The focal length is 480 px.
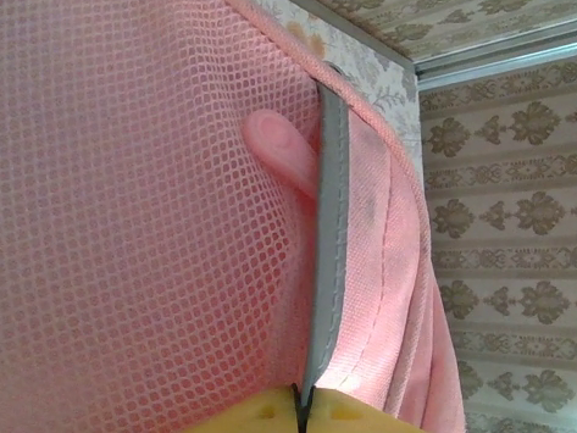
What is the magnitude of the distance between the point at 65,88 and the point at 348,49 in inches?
21.60

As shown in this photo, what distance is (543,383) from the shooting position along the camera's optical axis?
73.7cm

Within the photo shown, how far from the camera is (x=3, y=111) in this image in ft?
0.308

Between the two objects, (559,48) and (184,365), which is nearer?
(184,365)

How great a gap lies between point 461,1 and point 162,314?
0.646 metres

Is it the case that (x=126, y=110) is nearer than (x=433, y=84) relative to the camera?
Yes

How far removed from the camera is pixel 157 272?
102mm

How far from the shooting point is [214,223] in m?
0.106

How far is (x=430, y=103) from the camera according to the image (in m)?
0.851

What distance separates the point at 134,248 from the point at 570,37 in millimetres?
792

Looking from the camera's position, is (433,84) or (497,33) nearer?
(497,33)

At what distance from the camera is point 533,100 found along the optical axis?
75.0 centimetres

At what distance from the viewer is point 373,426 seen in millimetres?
72

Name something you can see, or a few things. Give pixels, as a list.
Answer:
- grey trim strip [327,250]

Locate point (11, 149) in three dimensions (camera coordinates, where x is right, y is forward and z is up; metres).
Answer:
(-0.055, 0.094, 0.013)

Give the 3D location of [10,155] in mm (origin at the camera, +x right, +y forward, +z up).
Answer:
(-55, 94, 12)

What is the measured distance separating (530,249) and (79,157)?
78.3cm

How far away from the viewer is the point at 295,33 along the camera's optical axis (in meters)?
0.510
